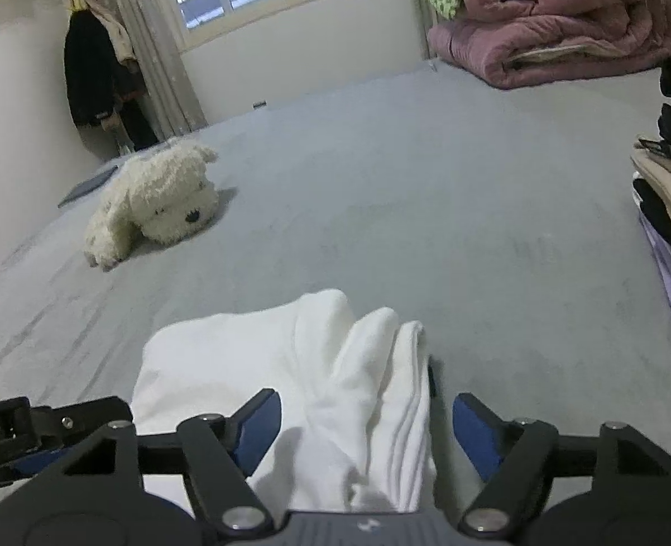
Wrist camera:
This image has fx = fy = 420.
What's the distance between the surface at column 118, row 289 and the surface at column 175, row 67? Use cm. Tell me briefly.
Straight line: 220.4 centimetres.
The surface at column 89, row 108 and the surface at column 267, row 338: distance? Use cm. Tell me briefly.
roughly 246.5 centimetres
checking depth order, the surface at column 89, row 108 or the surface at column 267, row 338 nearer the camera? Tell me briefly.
The surface at column 267, row 338 is in front.
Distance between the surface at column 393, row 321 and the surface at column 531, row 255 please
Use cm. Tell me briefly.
The distance is about 14.4 centimetres.
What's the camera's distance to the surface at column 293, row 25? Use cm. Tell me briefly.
About 205.7 centimetres from the camera.
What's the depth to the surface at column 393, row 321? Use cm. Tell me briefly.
18.1 centimetres.
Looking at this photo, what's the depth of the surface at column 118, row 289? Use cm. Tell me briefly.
The depth is 45.0 centimetres.
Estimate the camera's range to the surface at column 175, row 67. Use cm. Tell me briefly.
Roughly 213.0 centimetres from the viewpoint.
